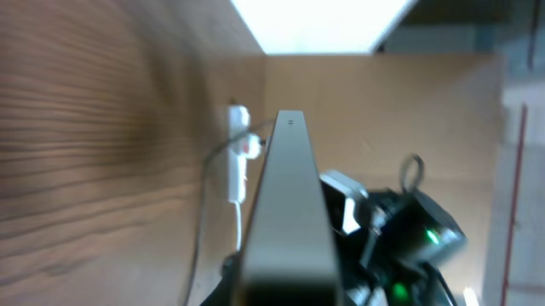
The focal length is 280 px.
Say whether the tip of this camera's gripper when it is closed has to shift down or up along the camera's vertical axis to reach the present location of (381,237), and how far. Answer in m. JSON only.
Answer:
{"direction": "down", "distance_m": 0.052}

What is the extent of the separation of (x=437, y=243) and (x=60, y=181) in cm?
31.4

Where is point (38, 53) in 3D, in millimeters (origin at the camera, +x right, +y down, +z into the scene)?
(-143, -61, 166)

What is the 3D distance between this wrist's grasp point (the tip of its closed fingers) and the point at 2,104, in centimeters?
16.6

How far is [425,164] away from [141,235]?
91.4cm

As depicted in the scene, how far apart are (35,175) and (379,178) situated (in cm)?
94.6

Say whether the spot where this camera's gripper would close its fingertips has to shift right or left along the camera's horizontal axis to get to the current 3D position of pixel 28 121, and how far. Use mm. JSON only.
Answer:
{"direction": "left", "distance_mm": 145}

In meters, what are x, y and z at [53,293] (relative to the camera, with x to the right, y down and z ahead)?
(-0.148, 0.094, 0.183)

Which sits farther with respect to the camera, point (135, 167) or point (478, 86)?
point (478, 86)

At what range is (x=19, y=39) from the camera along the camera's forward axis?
0.155m

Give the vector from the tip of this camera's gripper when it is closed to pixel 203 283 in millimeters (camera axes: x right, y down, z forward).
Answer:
(-119, 188, 374)

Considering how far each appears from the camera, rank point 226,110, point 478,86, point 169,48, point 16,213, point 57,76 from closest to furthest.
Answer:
point 16,213
point 57,76
point 169,48
point 226,110
point 478,86

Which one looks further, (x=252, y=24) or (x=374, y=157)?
(x=374, y=157)

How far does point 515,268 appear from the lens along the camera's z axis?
275.8cm

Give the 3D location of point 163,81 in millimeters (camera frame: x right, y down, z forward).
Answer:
(-126, -82, 311)

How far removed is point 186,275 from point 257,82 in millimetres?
617

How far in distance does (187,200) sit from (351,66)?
2.496 ft

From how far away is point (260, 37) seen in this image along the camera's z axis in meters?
0.803

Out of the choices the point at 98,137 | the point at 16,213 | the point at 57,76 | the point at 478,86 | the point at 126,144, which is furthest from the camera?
the point at 478,86

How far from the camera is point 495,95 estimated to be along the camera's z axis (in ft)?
2.849

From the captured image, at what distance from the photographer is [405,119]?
92.4cm

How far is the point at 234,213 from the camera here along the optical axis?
648 millimetres

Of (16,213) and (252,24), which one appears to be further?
(252,24)

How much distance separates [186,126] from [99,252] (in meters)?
0.195

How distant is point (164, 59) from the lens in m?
0.313

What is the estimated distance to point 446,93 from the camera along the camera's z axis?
892 millimetres

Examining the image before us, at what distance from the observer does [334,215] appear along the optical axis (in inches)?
9.17
